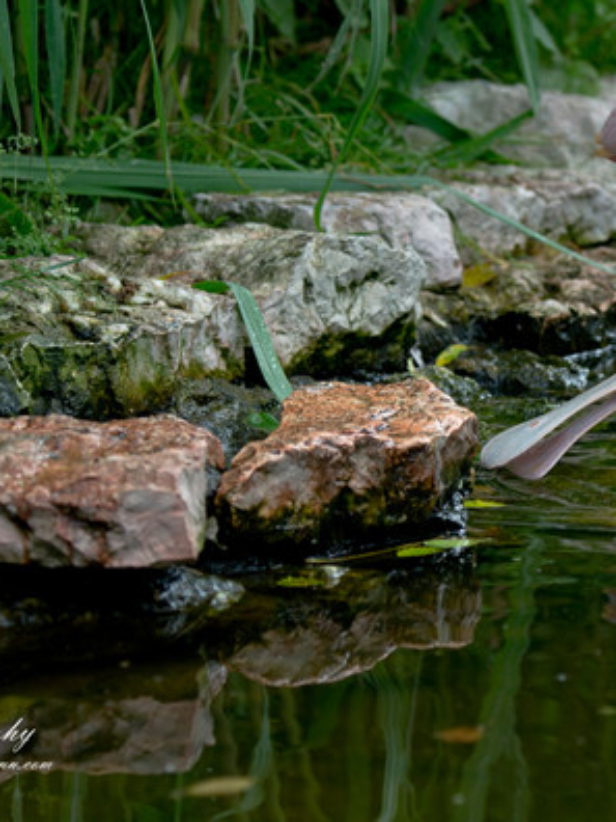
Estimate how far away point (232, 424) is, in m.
8.984
